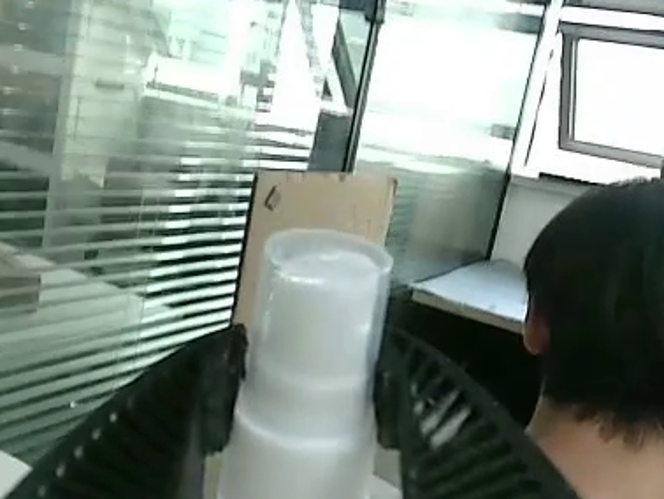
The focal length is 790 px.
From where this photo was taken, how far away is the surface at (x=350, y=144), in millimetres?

1311 millimetres

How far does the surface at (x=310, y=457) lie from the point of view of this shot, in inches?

5.2 inches

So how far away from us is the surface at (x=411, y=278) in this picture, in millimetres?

1638 millimetres

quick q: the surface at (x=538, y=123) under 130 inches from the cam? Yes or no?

yes

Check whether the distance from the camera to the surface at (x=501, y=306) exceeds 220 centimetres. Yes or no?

no

